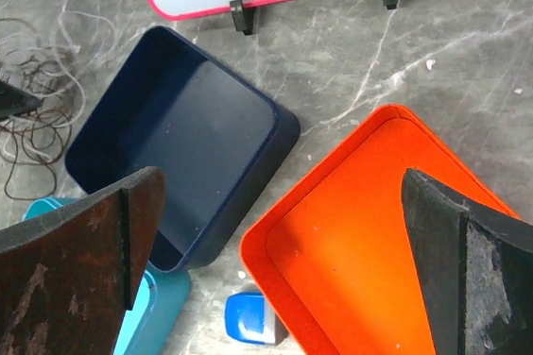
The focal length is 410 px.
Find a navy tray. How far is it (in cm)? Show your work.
Pixel: (182, 119)
Endpoints: (98, 103), (250, 208)
Span in pixels = √((250 − 98)² + (208 − 103)²) = 185 px
Actual span ≈ 19.6 cm
Depth = focal length × actual span / span in pixels = 410 × 19.6 / 185 = 43.4 cm
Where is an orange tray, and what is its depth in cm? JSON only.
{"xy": [324, 248], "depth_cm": 37.2}
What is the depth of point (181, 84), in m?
0.46
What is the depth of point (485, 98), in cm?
35.2
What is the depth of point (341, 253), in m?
0.37
